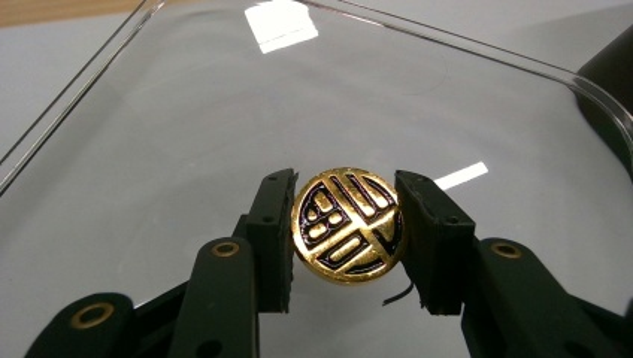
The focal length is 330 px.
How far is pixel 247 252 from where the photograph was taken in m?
0.07

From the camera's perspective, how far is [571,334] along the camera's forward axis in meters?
0.05

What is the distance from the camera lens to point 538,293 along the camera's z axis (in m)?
0.06

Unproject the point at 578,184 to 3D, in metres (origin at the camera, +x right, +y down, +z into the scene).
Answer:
(0.169, 0.003, 0.207)

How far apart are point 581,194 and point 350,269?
0.652 feet

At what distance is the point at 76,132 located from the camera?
0.18m

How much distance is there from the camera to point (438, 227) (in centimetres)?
7.2

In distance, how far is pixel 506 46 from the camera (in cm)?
26.2

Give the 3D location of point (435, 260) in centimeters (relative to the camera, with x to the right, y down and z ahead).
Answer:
(2.7, 1.9, 7.5)

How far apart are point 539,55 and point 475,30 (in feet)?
0.18

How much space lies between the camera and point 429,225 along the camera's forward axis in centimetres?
7.6

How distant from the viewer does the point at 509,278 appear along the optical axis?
61mm

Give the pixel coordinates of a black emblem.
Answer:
[347,224]
